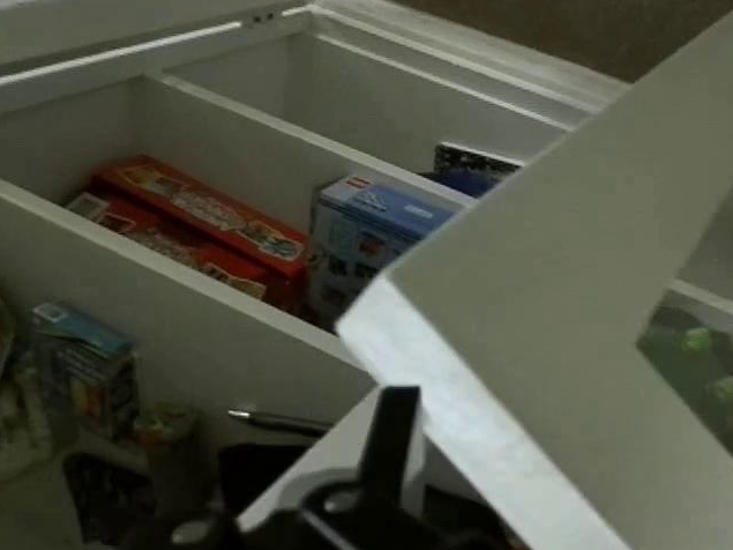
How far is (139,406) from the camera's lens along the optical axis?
745 millimetres

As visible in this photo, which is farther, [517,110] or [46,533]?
[517,110]

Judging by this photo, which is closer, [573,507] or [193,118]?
[573,507]

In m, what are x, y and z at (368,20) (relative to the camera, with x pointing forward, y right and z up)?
(1.171, 0.006, 0.344)

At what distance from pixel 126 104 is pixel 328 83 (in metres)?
0.32

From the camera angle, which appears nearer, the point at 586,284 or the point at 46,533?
the point at 586,284

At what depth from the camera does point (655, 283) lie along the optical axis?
24.9 cm

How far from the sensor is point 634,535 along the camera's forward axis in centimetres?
18.5

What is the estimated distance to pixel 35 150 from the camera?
908mm

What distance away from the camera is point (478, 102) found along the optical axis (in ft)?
3.63

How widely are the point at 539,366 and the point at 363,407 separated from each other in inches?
12.78

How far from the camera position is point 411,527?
109mm

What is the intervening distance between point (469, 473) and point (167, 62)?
0.89m

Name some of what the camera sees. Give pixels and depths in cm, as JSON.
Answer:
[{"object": "door", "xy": [578, 274], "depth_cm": 22.9}]

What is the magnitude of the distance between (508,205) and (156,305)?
1.621 feet

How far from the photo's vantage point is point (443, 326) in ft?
0.62

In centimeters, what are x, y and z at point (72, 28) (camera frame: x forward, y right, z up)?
(90.9, -28.8, 24.5)

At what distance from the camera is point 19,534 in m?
0.91
